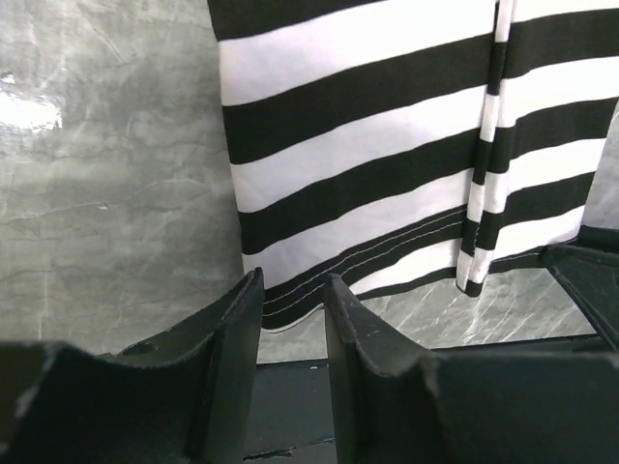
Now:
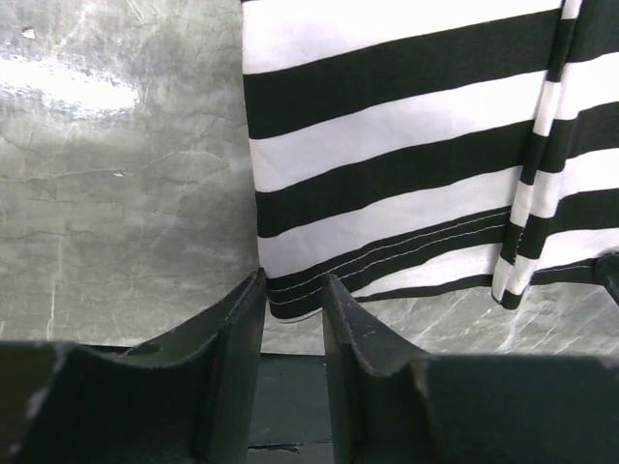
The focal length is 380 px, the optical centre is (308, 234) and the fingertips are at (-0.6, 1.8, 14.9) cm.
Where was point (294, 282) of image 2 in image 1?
[280, 293]
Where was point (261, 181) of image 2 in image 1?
[244, 202]
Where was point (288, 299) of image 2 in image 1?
[275, 310]
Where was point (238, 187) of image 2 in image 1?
[220, 209]
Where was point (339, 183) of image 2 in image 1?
[316, 197]
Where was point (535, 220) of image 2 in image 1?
[488, 216]
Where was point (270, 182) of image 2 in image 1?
[253, 202]
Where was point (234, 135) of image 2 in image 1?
[214, 161]
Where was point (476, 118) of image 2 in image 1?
[431, 129]
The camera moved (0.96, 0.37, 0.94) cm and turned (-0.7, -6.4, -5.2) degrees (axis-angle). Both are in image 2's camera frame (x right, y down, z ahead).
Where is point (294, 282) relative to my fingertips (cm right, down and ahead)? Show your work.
In image 1: (280, 293)
Lens distortion: small
Without the rotation = (280, 293) rotated by (0.7, 6.4, 5.2) degrees = (317, 287)
Shift in x = 317 − 294 = 23 px
Pixels from centre = 317 − 308 = 9 px
Depth = (focal length × move right − pixels from centre × move ahead) ÷ shift = (380 × 0.96 − 9 × 0.94) ÷ 23 = (364.8 − 8.46) ÷ 23 = 356.34 ÷ 23 = 15.5 cm
Right of the camera = (x − centre x) × depth ÷ focal length = (294 − 308) × 15.5 ÷ 380 = -0.6 cm
Down from the camera = (y − centre y) × depth ÷ focal length = (282 − 234) × 15.5 ÷ 380 = 2.0 cm
From the fingertips = (right, down, depth) − fingertips = (-0.6, 2.0, 15.5) − (-0.6, 1.8, 14.9) = (0.0, 0.2, 0.6) cm
Between the fingers? yes
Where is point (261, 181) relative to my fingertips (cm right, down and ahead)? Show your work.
In image 1: (244, 202)
Lens distortion: small
Without the rotation = (244, 202) rotated by (0.7, 6.4, 5.2) degrees = (290, 194)
Shift in x = 290 − 261 = 29 px
Pixels from centre = 290 − 308 = -18 px
Depth = (focal length × move right − pixels from centre × move ahead) ÷ shift = (380 × 0.96 − (-18) × 0.94) ÷ 29 = (364.8 − (-16.92)) ÷ 29 = 381.72 ÷ 29 = 13.2 cm
Right of the camera = (x − centre x) × depth ÷ focal length = (261 − 308) × 13.2 ÷ 380 = -1.6 cm
Down from the camera = (y − centre y) × depth ÷ focal length = (181 − 234) × 13.2 ÷ 380 = -1.8 cm
From the fingertips = (right, down, depth) − fingertips = (-1.6, -1.8, 13.2) − (-0.6, 1.8, 14.9) = (-1.0, -3.6, -1.7) cm
Between the fingers? no
